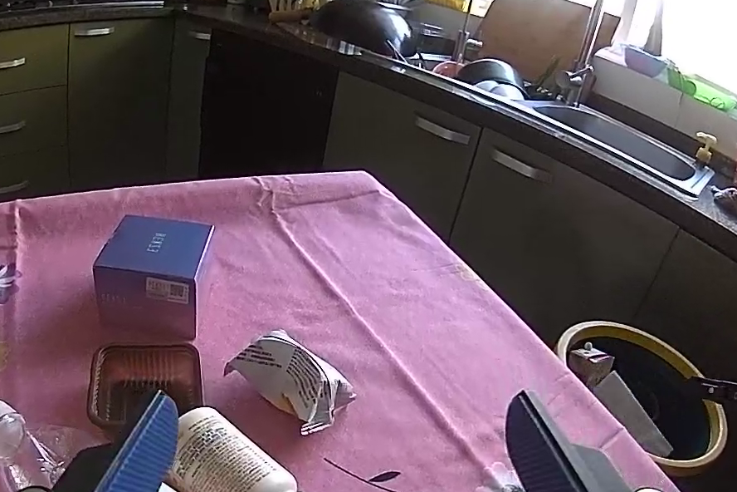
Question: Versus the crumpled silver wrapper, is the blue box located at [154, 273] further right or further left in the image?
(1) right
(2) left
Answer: (2) left

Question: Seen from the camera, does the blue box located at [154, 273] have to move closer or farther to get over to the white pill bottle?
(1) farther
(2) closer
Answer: (2) closer

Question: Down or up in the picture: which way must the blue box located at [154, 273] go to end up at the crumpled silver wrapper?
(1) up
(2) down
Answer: (2) down

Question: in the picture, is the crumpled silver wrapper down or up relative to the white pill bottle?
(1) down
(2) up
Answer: (2) up

